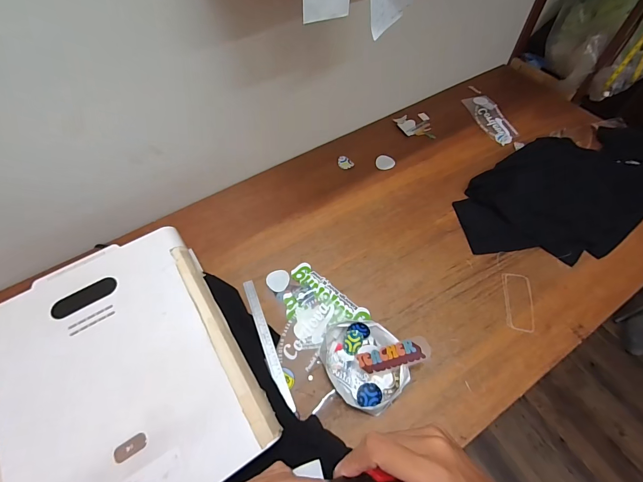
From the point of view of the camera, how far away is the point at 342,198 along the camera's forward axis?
39.48 inches

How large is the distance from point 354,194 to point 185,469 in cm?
77.8

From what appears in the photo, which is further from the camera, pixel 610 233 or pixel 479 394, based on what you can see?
pixel 610 233

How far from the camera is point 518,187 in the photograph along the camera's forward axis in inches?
39.37

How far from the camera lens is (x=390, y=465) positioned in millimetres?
213

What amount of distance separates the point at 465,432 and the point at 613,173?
0.967m

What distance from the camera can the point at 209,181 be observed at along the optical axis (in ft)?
3.224

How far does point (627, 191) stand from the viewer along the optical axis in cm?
100.9

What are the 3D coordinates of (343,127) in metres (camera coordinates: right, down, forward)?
(0.077, -0.404, 1.155)

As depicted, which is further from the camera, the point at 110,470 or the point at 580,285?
the point at 580,285

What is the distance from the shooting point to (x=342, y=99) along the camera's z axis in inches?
42.80

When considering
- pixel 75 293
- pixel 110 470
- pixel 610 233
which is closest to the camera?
pixel 110 470

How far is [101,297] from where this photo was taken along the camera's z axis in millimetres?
651

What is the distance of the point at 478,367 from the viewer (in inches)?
28.97

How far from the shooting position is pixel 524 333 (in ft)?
2.521

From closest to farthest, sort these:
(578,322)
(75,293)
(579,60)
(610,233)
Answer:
(75,293) < (578,322) < (610,233) < (579,60)

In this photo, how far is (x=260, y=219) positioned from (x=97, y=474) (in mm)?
644

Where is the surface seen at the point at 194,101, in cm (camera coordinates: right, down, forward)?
(-30.7, -33.7, 78.3)

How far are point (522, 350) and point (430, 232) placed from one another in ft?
1.184

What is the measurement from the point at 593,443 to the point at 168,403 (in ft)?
5.517

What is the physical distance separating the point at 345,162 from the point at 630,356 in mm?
1633

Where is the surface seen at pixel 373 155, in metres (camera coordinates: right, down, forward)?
(0.176, -0.288, 1.098)

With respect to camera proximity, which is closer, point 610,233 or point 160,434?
point 160,434
